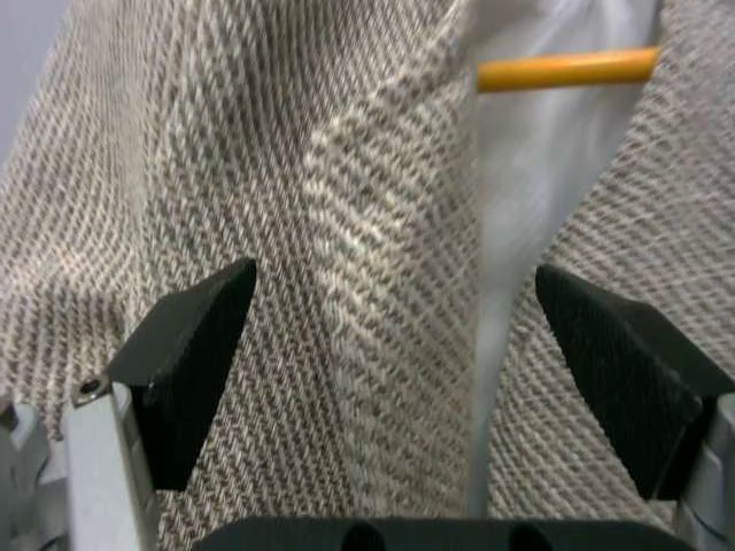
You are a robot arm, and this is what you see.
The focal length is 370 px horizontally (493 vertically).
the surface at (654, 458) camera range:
3.2 in
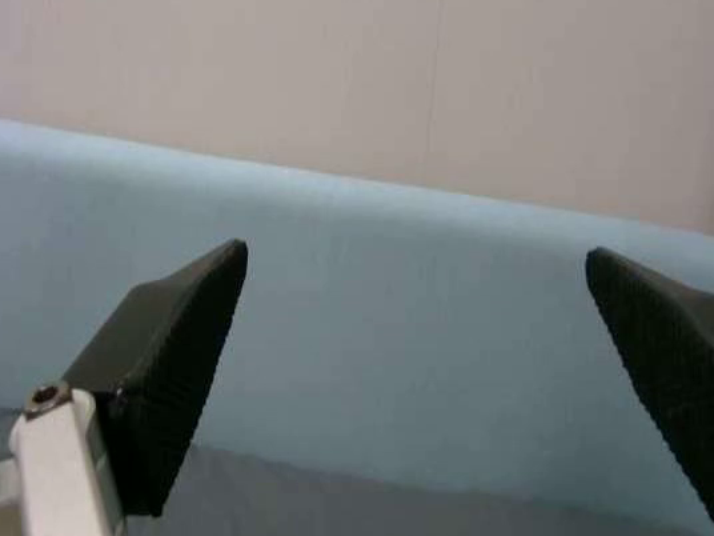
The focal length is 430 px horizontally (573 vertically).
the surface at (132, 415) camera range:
2.9 in
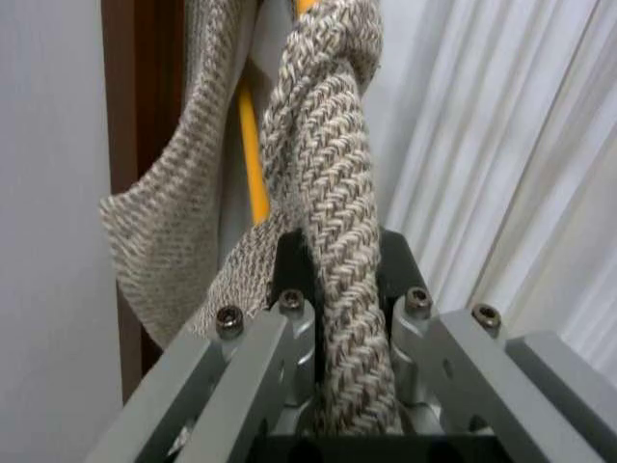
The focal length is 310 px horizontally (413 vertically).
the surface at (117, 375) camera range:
17.1 in
